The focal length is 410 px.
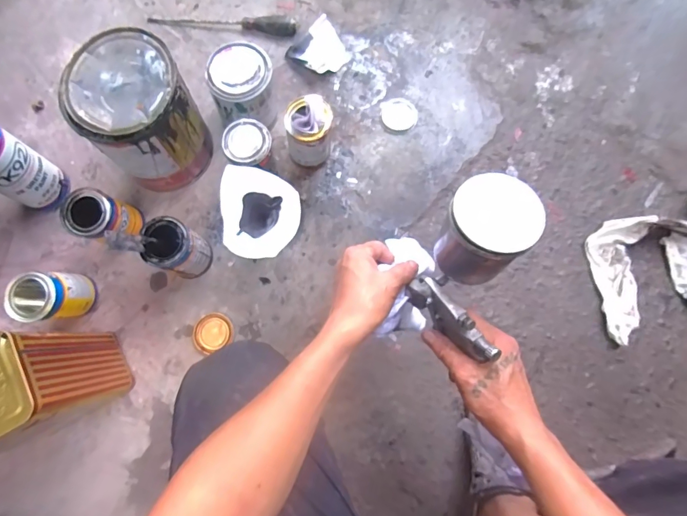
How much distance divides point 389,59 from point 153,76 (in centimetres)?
44.5

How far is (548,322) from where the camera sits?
726 mm

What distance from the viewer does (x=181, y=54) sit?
0.735 m

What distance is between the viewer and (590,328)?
72.9cm

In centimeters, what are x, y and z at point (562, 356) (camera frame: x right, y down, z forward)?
(34.4, 15.3, 72.2)

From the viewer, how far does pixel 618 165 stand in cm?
77.3

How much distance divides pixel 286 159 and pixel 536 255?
0.455 m

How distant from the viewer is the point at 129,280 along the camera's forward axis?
26.56 inches

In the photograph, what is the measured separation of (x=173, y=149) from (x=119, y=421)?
43.1 cm

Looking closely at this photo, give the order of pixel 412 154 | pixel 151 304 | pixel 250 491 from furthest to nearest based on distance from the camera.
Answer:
pixel 412 154 → pixel 151 304 → pixel 250 491

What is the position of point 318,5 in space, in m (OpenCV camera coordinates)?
(-0.051, -0.499, 0.776)

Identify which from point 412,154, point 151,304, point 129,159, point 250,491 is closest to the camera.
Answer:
point 250,491

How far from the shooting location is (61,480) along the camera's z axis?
0.613 m

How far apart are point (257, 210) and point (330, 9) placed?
463 mm

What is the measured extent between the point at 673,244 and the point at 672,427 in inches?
11.43

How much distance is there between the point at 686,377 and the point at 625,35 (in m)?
0.616

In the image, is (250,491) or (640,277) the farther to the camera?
(640,277)

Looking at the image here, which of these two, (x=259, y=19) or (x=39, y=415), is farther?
(x=259, y=19)

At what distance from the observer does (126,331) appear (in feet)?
2.172

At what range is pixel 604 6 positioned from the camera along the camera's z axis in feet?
2.698

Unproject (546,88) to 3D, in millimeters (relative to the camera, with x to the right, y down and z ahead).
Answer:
(363, -312, 777)

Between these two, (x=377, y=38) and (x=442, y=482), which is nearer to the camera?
(x=442, y=482)

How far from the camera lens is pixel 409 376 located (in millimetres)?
693
